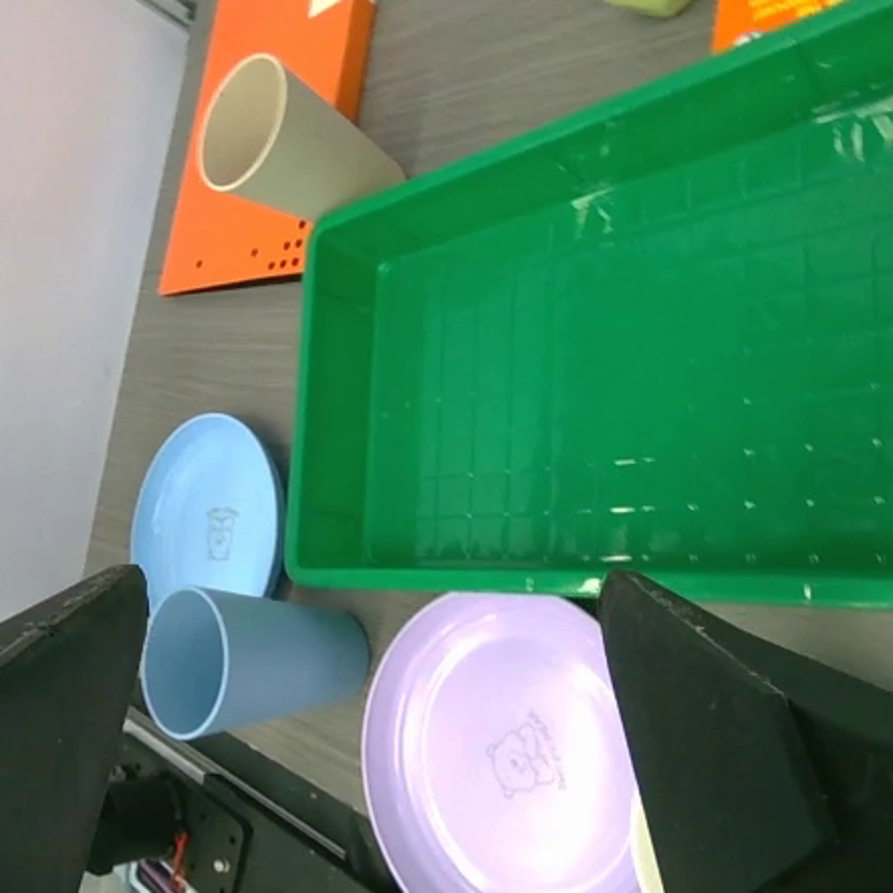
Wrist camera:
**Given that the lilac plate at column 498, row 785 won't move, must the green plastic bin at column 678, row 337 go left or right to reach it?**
left

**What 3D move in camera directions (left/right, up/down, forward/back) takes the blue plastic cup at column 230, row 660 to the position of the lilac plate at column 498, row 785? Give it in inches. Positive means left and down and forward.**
[-5.8, +2.9, +0.6]

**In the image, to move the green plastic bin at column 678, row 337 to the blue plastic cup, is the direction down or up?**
down

